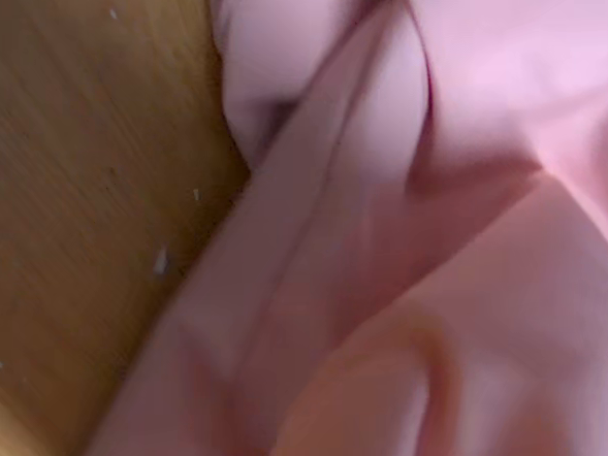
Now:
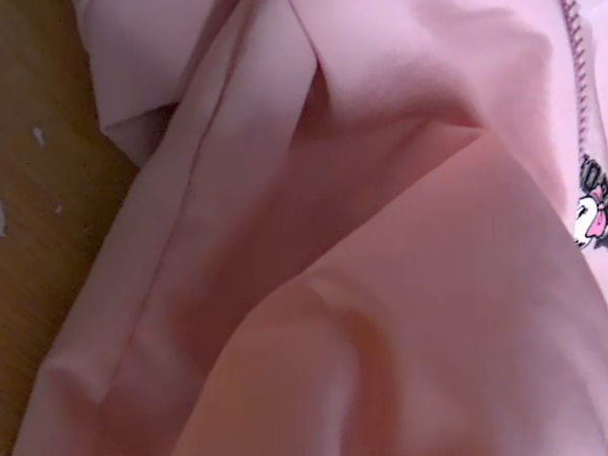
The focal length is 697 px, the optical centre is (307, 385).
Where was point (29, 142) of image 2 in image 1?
[189, 200]
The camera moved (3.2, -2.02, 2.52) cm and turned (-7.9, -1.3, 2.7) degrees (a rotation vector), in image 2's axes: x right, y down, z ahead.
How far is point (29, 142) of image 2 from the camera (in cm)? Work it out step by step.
In image 1: (189, 200)
Lens distortion: small, but non-square pixels can throw off triangulation
Depth: about 15.7 cm
